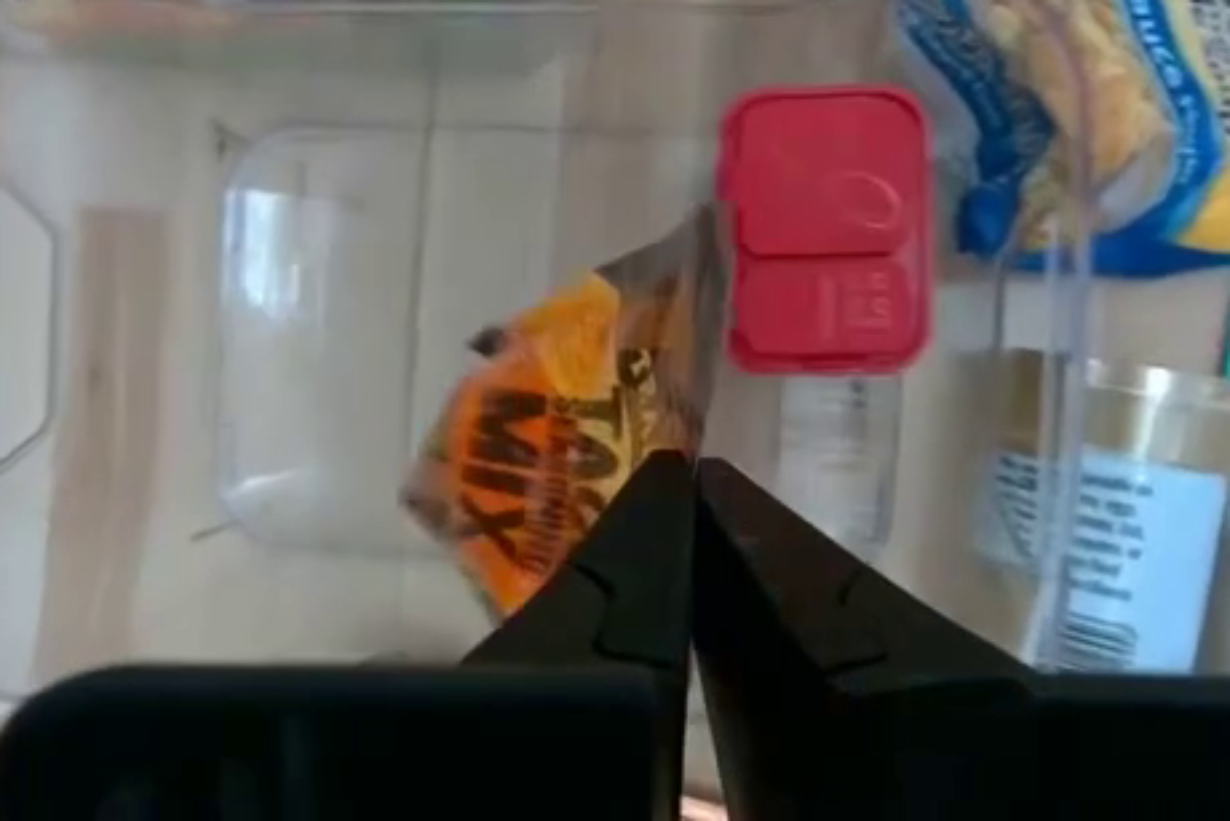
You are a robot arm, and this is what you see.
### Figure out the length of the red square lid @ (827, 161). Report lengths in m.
0.064 meters or so.

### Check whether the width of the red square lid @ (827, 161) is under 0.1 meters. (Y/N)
Y

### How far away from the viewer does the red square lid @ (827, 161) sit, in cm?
Estimated at 19.7 centimeters.

